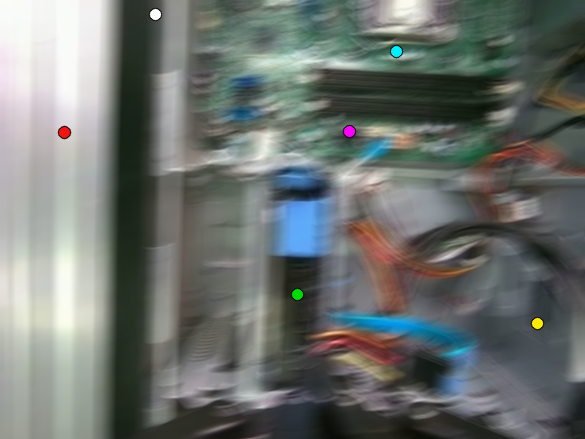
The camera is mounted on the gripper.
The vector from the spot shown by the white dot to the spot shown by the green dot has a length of 0.142 meters.
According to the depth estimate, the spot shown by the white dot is 0.174 meters from the camera.
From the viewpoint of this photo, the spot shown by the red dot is 0.346 meters away.
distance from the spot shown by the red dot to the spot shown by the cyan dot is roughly 0.282 meters
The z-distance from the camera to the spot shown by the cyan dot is 0.327 meters.
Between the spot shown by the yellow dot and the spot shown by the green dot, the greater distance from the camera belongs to the spot shown by the yellow dot.
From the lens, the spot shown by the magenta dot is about 0.324 meters away.
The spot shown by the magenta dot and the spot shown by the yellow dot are 0.209 meters apart.
